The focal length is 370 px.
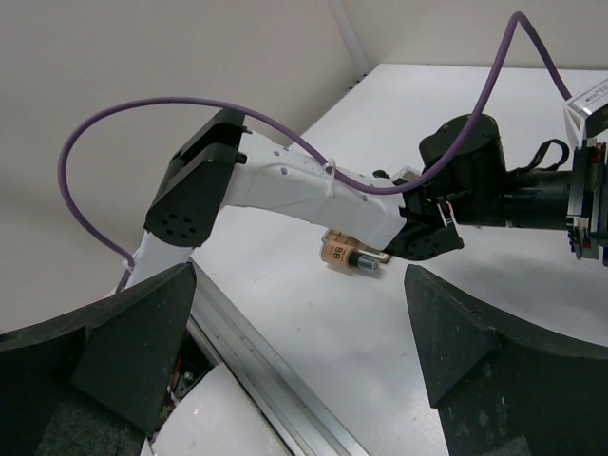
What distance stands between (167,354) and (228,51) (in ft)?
2.681

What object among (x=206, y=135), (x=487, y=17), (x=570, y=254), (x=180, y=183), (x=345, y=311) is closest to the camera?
(x=180, y=183)

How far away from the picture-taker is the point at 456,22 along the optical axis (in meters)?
0.757

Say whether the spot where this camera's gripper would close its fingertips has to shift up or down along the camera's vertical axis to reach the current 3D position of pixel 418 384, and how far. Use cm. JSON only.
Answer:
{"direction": "down", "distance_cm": 16.4}

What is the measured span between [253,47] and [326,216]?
0.633 m

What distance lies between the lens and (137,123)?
744 millimetres

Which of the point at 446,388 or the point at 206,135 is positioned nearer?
the point at 446,388

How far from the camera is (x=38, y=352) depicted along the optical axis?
2.61 inches

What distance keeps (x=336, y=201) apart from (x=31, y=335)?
11.53 inches

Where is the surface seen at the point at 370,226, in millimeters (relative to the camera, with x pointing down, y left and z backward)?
(1, -59, -375)

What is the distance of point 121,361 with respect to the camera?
9.3 cm

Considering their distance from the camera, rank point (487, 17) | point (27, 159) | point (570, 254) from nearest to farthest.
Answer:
1. point (570, 254)
2. point (27, 159)
3. point (487, 17)

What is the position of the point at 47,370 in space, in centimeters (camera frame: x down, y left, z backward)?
(2.7, 4.9, -6.8)

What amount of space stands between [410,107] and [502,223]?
0.491 meters

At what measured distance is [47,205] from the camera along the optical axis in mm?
695

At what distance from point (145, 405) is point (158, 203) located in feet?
0.819

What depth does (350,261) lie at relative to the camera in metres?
0.558

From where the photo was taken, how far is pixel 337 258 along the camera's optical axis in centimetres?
56.6

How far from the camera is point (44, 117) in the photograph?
2.121 feet

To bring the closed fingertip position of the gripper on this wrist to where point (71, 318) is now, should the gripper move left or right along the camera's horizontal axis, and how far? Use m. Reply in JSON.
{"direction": "left", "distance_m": 0.052}

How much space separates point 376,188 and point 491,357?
0.291 meters

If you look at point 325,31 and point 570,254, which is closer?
point 570,254

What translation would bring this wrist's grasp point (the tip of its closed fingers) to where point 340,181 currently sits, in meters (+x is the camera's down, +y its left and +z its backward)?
(-0.061, -0.033, -0.209)

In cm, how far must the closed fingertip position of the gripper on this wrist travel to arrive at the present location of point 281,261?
51.4

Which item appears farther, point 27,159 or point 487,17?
point 487,17

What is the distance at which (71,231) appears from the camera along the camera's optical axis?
73.5 cm

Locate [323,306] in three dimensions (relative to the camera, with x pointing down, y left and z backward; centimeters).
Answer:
(12.1, -1.6, -55.7)
